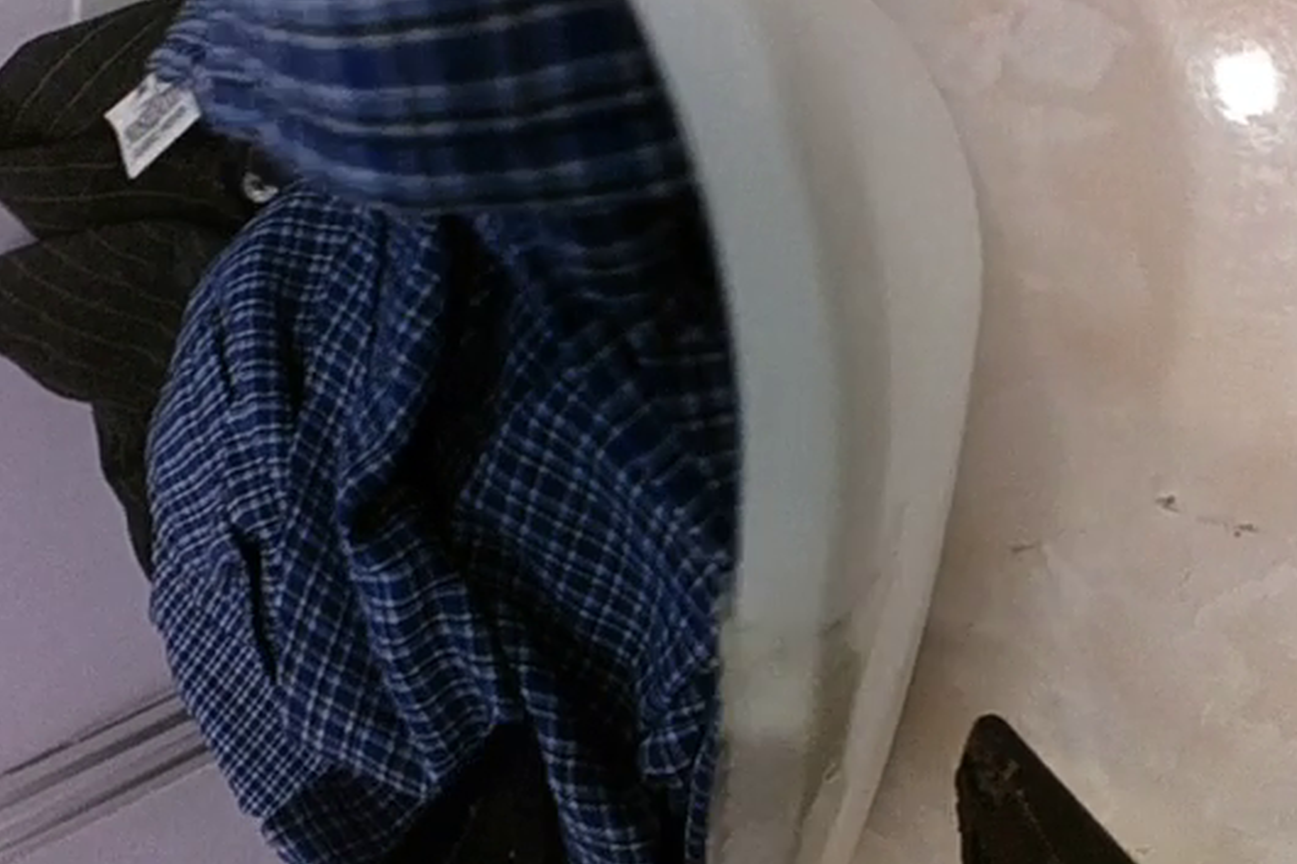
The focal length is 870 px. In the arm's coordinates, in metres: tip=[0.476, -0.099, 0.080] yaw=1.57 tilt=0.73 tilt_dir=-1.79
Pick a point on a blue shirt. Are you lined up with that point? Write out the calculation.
Blue shirt: at (444, 454)
Spot straight below the gripper: (998, 534)
Gap right in the picture ≈ -0.077 m
Gap up in the picture ≈ 0.014 m
Picture right, in the arm's axes = (cos(yaw), sin(yaw)) = (cos(1.57), sin(1.57)) = (0.001, 1.000)
Picture up, in the arm's axes = (-sin(yaw), cos(yaw)) = (-1.000, 0.001)
Move = gap right * picture right + gap up * picture up = -0.077 * (0.001, 1.000) + 0.014 * (-1.000, 0.001) = (-0.014, -0.077) m
New position = tip + move = (0.476, -0.099) + (-0.014, -0.077) = (0.462, -0.176) m
Distance to move = sqrt((-0.014)^2 + (-0.077)^2) = 0.078 m
Lined up (within 0.02 m)? 0.078 >= 0.02, so no
